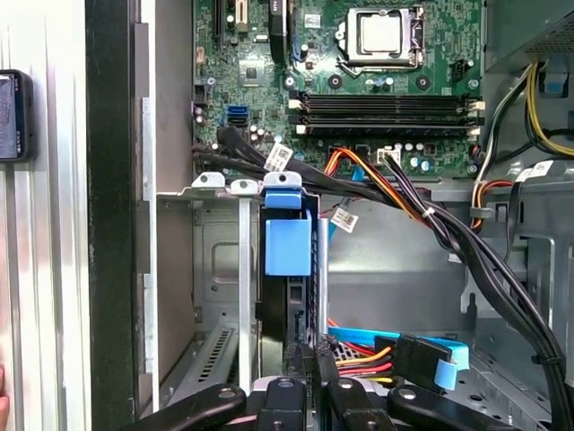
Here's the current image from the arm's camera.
Query: Distance of the drive cage located at (224, 270) relative to the disk located at (287, 237), in millimeters? A rough figure will do.
Result: 172 millimetres
Query: I'd like to know the distance between the spot at (501, 55) and the spot at (121, 369). Measure in millimeters. A rough figure will do.
Result: 347 millimetres
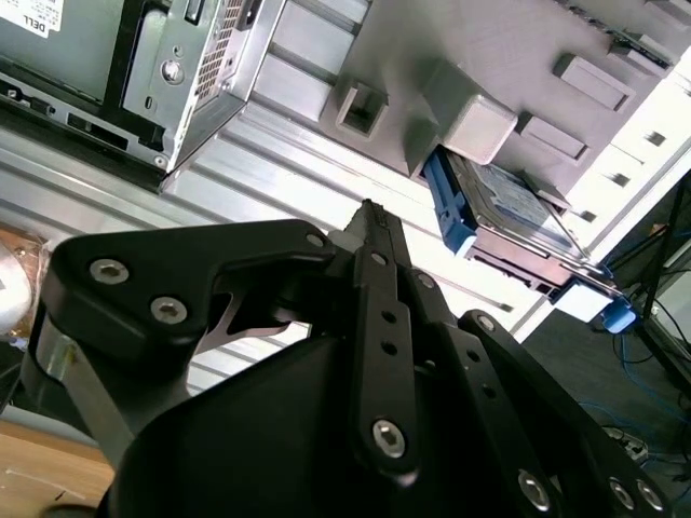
Query: Distance of the spot at (396, 198) relative to the disk located at (507, 210), in millimeters? A rough figure will do.
Result: 135 millimetres
Query: I'd like to know the distance between the spot at (515, 270) and the spot at (263, 400). Measure in millimeters. A rough figure will do.
Result: 197 millimetres
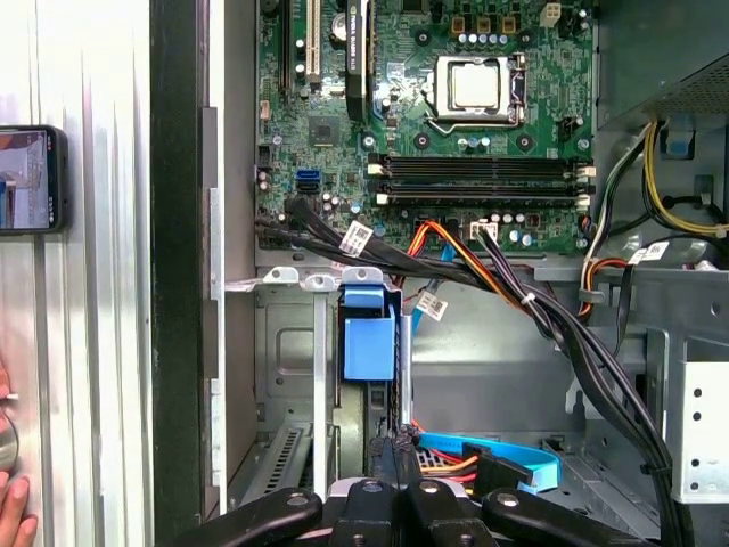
Query: Distance of the phone located at (30, 178) relative to the spot at (203, 335), in millimeters? A rough figure will do.
Result: 261 millimetres
Query: I'd like to know the distance between the spot at (628, 116) and the spot at (497, 212). Measure in millimeters. A rough figure will do.
Result: 109 millimetres
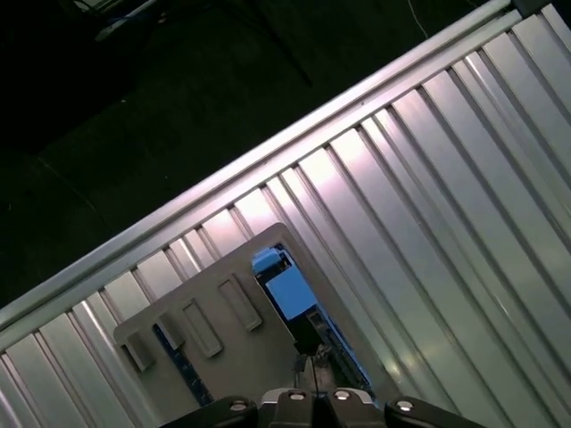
Query: Distance of the spot at (386, 182) relative to the ribbed aluminium tabletop located at (446, 160), in millimeters? A rough figure will do.
Result: 67 millimetres
Query: I'd like to know the distance between the spot at (326, 300) and the spot at (331, 19). Measure in millimeters. A rough figure will do.
Result: 1061 millimetres
